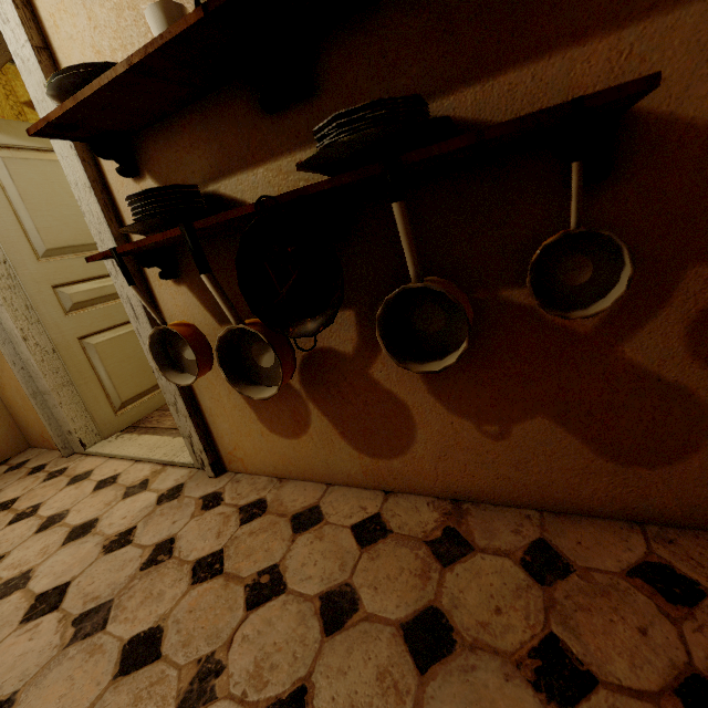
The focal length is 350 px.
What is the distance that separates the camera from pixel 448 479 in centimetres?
133

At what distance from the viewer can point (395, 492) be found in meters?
1.46

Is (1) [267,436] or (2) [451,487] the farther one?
(1) [267,436]

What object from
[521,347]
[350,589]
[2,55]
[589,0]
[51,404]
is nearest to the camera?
[589,0]

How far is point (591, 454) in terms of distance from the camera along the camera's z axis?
1.08m

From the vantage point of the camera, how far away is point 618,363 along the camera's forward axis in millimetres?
954

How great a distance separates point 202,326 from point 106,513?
1110 mm

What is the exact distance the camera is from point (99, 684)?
101 cm

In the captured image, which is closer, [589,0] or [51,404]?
[589,0]

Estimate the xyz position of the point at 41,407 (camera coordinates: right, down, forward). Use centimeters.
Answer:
(-210, 36, 238)

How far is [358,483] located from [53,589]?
1.26 metres

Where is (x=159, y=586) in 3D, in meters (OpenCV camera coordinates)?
(-0.70, 0.84, 1.28)

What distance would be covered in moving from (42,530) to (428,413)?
78.5 inches

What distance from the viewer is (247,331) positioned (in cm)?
123

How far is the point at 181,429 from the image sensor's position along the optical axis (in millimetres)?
1887

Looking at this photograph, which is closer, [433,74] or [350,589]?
[433,74]

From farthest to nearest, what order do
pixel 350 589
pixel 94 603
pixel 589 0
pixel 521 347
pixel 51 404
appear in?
pixel 51 404 → pixel 94 603 → pixel 350 589 → pixel 521 347 → pixel 589 0

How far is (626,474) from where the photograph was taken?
1061 millimetres

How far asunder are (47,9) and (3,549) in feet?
7.40

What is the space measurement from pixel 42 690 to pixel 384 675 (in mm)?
1008

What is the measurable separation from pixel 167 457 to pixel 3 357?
1.44 meters

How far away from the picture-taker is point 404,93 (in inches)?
35.8

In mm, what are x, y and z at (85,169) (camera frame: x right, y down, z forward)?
(-1041, -715, 1374)
